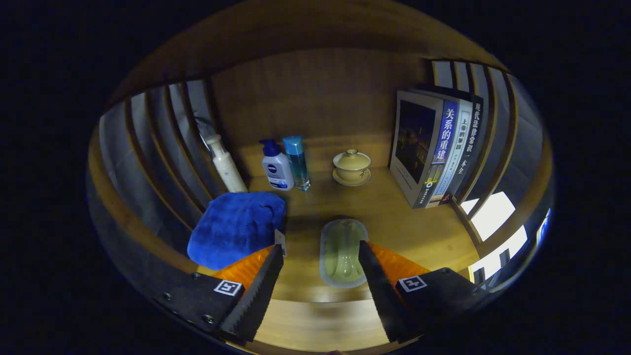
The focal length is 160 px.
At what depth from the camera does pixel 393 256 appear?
0.106 m

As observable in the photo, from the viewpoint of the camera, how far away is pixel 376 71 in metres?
0.259

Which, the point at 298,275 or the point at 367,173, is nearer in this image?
the point at 298,275

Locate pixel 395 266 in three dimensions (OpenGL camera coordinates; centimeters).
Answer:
(5.6, -7.4, -9.0)

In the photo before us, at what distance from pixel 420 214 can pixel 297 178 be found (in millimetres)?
268

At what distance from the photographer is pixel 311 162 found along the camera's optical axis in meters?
0.414

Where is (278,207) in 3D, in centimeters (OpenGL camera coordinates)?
(-7.2, -5.7, -26.6)

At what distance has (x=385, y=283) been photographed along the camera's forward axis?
7.0 cm

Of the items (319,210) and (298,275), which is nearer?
(298,275)

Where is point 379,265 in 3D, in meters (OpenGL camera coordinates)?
(0.044, -0.074, -0.096)

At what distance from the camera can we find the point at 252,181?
41.8 centimetres

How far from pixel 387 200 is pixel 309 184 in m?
0.179

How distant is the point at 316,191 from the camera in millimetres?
347

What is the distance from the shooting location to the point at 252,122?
0.352m

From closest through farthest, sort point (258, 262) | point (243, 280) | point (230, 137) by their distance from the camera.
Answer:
point (243, 280) < point (258, 262) < point (230, 137)

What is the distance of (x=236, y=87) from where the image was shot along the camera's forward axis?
0.285 m

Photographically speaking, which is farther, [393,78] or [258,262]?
[393,78]

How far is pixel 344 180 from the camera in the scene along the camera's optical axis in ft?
1.167

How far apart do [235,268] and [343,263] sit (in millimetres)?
129

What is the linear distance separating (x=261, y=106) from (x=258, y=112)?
0.020 metres

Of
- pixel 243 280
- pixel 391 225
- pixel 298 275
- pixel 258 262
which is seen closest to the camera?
pixel 243 280

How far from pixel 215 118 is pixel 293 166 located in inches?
11.17

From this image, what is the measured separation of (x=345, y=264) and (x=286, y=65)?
1.424 ft
